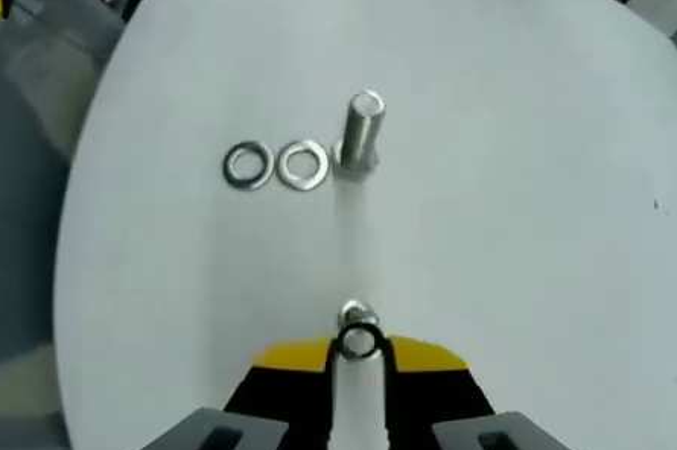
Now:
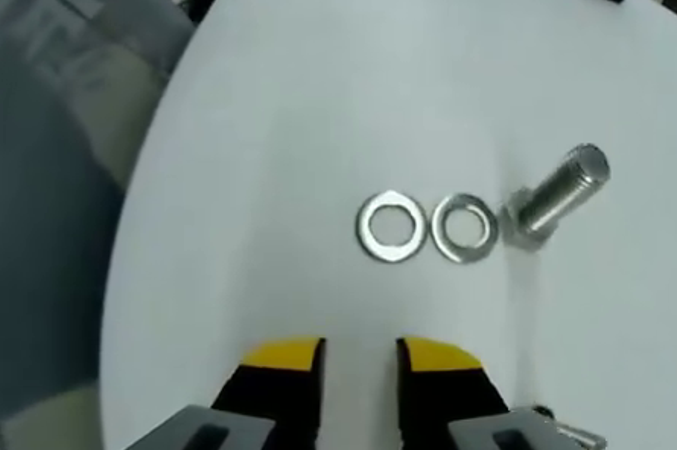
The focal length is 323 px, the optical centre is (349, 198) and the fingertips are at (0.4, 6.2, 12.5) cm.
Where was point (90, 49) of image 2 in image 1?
[34, 39]
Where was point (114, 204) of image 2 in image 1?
[61, 175]
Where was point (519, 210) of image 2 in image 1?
[340, 147]
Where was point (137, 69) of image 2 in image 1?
[77, 58]
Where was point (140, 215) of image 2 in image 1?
[86, 188]
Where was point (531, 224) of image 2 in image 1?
[349, 158]
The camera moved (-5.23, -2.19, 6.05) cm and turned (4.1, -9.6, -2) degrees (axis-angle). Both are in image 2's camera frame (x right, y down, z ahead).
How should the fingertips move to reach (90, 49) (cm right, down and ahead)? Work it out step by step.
Match in image 1: (34, 39)
Lens distortion: too large to triangulate
Depth ~ 16.4 cm
Right of the camera ~ -19.5 cm
Down from the camera ~ -11.2 cm
Offset = (right, down, depth) - fingertips = (-19.5, -11.2, 16.4) - (0.4, 6.2, 12.5) = (-19.9, -17.4, 3.9) cm
Is that point where the fingertips would close? no
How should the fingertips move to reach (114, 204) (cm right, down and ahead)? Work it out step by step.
Match in image 1: (61, 175)
Lens distortion: too large to triangulate
Depth ~ 18.1 cm
Right of the camera ~ -16.3 cm
Down from the camera ~ 0.4 cm
Offset = (right, down, depth) - fingertips = (-16.3, 0.4, 18.1) - (0.4, 6.2, 12.5) = (-16.7, -5.8, 5.6) cm
Is that point where the fingertips would close? no
